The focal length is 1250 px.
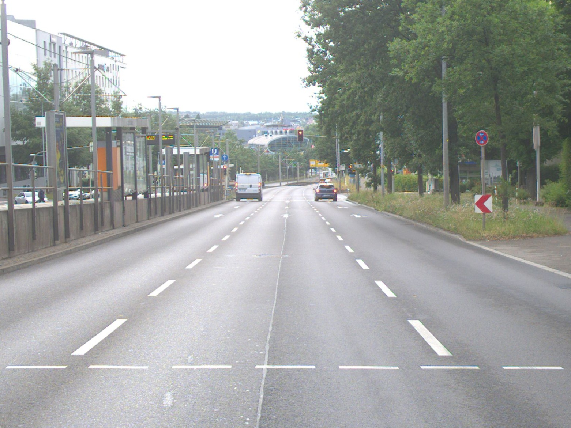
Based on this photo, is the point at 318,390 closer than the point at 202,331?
Yes

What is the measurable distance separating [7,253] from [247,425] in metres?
16.4

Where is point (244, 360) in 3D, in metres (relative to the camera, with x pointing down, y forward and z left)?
(1.30, 11.17, 0.37)

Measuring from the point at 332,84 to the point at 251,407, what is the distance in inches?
2770

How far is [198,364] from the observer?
1094 centimetres

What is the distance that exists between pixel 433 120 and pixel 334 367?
37049 mm

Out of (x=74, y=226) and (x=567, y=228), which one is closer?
(x=74, y=226)

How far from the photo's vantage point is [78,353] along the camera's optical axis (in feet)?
37.6

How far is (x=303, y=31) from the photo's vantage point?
1881 inches

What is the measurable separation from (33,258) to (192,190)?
37.8 m

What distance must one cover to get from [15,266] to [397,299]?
25.7 feet

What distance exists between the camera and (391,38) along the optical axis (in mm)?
43844

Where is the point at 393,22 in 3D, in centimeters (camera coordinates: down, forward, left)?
(-673, 4412, -380)

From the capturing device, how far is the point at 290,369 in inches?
418

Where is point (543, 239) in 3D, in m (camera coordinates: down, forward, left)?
(0.69, 33.61, -6.93)

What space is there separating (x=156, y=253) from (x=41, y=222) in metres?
2.62

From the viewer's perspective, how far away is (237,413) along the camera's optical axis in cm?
860

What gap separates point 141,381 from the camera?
10.0 meters

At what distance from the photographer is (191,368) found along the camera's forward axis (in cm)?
1067

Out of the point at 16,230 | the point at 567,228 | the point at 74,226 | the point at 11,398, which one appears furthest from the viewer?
the point at 567,228

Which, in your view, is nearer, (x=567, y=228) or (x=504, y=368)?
(x=504, y=368)

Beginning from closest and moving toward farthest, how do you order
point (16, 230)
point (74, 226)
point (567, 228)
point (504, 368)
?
point (504, 368) < point (16, 230) < point (74, 226) < point (567, 228)

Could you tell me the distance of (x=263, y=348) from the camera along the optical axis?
12009mm
